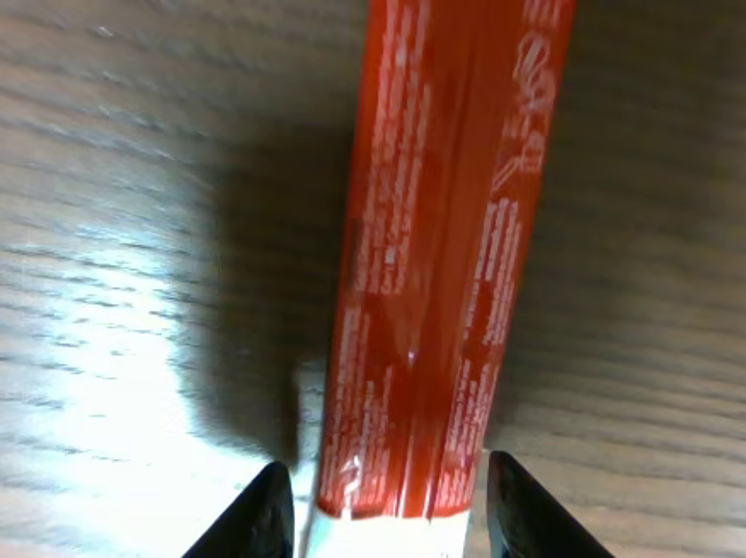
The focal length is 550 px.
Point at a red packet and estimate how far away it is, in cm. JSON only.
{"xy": [462, 65], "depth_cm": 7.2}
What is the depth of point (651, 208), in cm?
9.3
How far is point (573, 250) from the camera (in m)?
0.094
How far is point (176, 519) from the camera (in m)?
0.103
